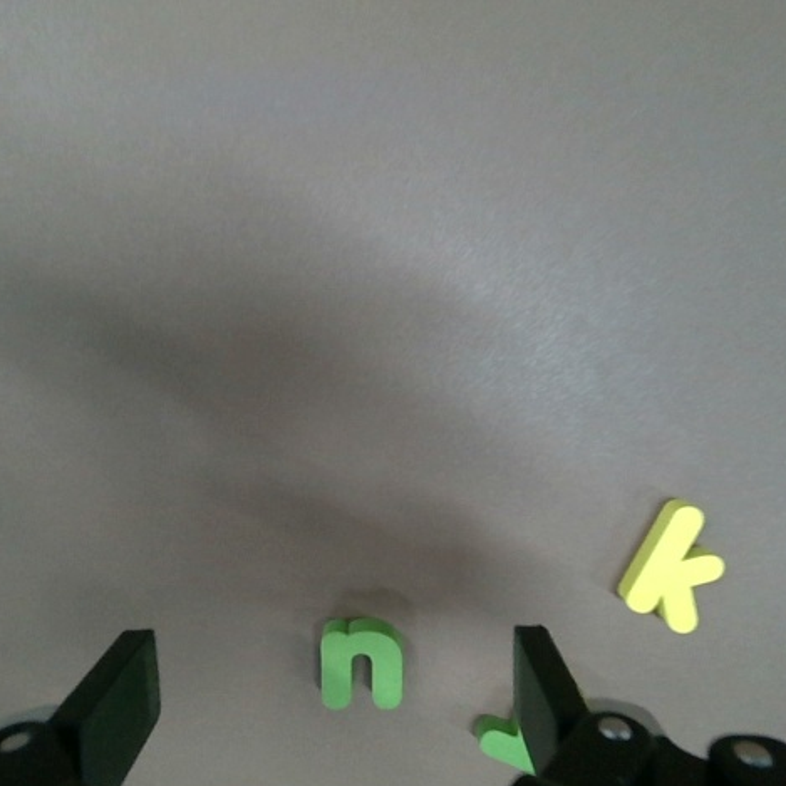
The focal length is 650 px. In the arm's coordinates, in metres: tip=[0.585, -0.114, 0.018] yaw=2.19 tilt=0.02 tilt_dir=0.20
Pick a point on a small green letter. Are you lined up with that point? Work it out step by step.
Small green letter: at (369, 637)
Spot straight below the gripper: (341, 601)
Error right in the image ≈ 0.008 m
Error up in the image ≈ -0.008 m
Image right, in the arm's axes = (cos(yaw), sin(yaw)) = (cos(2.19), sin(2.19)) = (-0.580, 0.814)
Image up, in the arm's axes = (-sin(yaw), cos(yaw)) = (-0.814, -0.580)
Move = error right * image right + error up * image up = 0.008 * (-0.580, 0.814) + (-0.008) * (-0.814, -0.580) = (0.002, 0.011) m
Goal = tip + move = (0.585, -0.114) + (0.002, 0.011) = (0.587, -0.103) m
Length of the move = sqrt(0.002^2 + 0.011^2) = 0.011 m
Lined up (within 0.02 m)? 0.011 < 0.02, so yes
